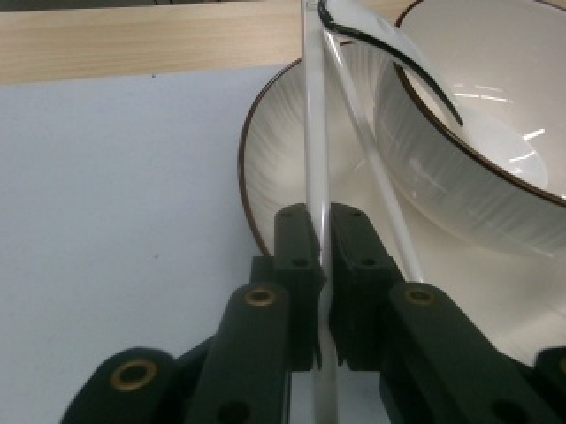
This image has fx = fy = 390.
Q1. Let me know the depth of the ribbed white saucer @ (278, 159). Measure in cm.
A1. around 17.6 cm

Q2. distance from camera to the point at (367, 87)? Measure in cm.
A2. around 20.1 cm

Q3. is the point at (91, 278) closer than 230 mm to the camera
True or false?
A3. true

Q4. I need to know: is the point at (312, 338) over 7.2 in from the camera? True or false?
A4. false

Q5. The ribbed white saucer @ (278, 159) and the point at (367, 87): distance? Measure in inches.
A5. around 2.6 in

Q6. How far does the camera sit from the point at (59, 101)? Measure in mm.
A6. around 195 mm

